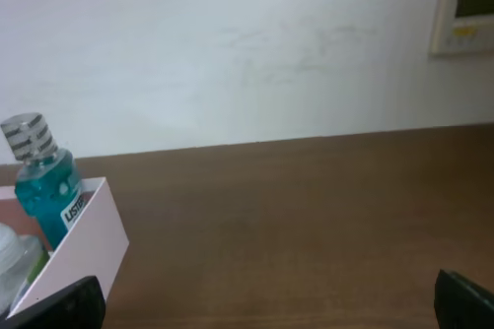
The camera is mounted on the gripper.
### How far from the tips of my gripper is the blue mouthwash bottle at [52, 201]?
248 mm

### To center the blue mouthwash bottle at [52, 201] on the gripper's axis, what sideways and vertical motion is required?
left: 175 mm / down: 61 mm

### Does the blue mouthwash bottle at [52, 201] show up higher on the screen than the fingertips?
yes

